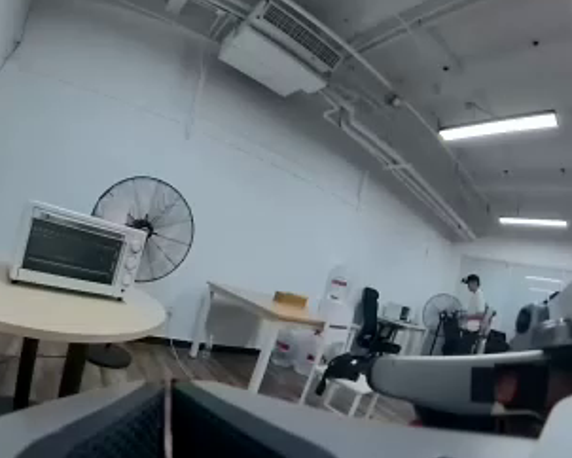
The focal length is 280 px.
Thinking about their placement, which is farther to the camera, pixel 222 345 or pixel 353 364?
pixel 222 345

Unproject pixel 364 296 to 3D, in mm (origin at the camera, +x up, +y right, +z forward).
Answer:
(-964, 1182, 4400)

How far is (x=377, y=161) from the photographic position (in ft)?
14.936

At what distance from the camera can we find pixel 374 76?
10.644 ft

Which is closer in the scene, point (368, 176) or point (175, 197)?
point (175, 197)

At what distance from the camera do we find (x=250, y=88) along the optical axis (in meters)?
2.969

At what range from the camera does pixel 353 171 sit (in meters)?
4.135

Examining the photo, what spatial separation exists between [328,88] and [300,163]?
35.01 inches

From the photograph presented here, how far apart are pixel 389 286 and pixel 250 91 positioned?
3.645 m

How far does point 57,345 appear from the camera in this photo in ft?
4.724

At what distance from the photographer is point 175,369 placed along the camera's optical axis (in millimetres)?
1944

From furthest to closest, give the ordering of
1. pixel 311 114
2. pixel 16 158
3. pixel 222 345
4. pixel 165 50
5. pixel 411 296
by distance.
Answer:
1. pixel 411 296
2. pixel 311 114
3. pixel 222 345
4. pixel 165 50
5. pixel 16 158

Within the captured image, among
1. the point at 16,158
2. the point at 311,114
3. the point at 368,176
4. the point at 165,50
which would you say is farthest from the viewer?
the point at 368,176

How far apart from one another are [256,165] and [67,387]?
8.774ft

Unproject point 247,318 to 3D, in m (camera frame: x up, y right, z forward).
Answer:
(-0.961, -0.376, 2.995)

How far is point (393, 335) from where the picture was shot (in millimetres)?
4645

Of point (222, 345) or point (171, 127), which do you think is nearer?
point (171, 127)

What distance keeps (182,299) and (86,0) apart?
3.003 metres

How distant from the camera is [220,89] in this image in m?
2.727

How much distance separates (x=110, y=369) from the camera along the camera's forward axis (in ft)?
4.928

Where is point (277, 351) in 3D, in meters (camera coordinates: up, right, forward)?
(-1.371, -0.036, 3.168)

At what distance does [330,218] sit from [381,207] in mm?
1220

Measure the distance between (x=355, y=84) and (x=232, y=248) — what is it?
2303 mm
